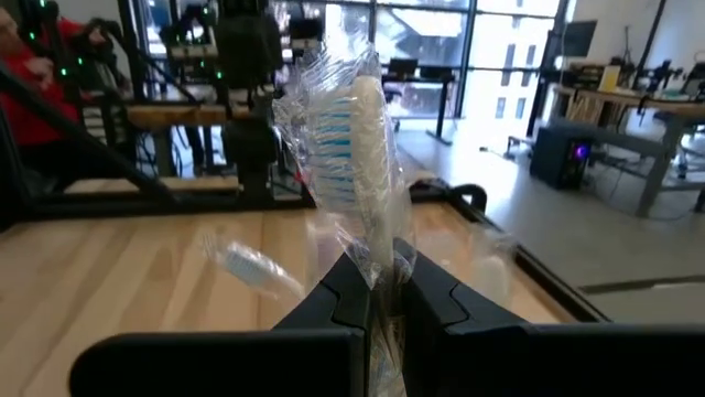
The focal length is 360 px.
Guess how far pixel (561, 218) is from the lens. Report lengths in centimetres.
~249.6 centimetres
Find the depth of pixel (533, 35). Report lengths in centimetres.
~441.4 centimetres
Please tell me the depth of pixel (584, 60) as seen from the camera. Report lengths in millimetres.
~3469 millimetres
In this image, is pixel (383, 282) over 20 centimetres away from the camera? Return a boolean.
false
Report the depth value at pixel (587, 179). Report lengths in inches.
~121.7 inches
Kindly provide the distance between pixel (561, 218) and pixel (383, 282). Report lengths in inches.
~111.4 inches
